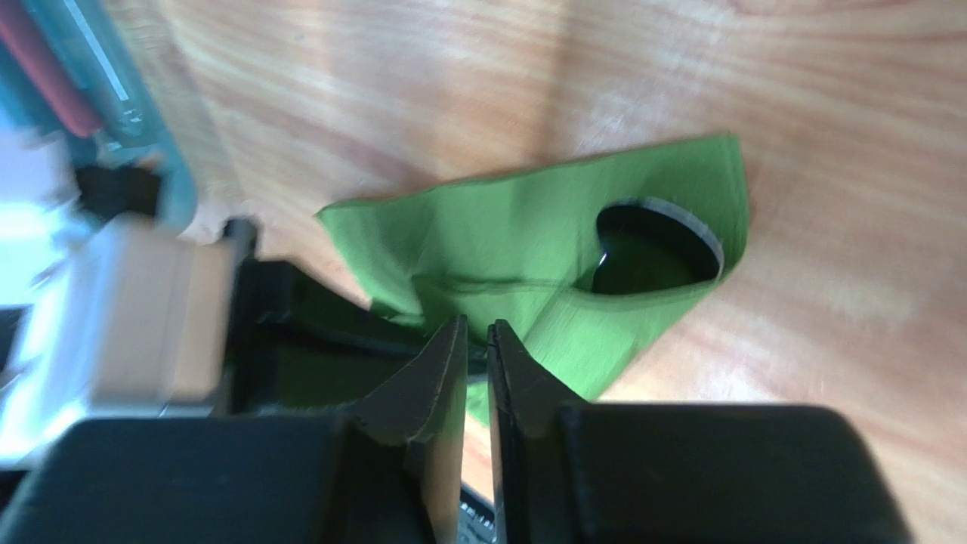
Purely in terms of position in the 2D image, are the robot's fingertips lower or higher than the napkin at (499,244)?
Lower.

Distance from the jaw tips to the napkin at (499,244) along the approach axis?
0.047m.

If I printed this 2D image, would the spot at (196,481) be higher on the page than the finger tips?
No.

